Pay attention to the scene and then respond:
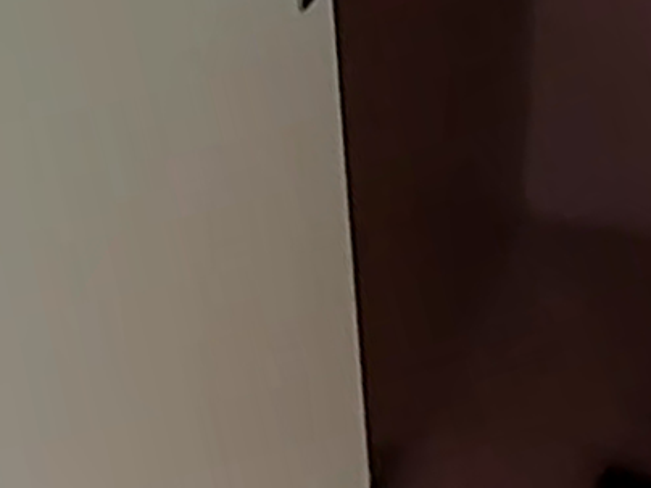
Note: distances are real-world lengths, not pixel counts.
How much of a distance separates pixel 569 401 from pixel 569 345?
0.061 m

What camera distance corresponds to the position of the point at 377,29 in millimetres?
1177

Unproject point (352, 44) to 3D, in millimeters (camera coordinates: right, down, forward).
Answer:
(25, -196, 1181)

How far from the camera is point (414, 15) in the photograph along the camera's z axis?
3.864 feet

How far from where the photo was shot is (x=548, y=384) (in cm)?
127.5

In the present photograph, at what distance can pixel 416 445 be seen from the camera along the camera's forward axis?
120.6 centimetres

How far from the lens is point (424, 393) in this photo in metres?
1.220

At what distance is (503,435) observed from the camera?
4.054 feet

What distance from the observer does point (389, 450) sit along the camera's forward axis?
1200mm

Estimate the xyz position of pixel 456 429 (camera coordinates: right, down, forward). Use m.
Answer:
(0.132, 0.188, 1.219)

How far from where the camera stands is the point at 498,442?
1.230 meters

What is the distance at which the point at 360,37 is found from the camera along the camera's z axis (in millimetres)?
1175

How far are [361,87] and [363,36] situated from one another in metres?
0.051

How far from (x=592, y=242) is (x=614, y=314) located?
85 mm

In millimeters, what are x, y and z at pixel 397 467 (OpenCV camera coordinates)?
(71, 224, 1196)
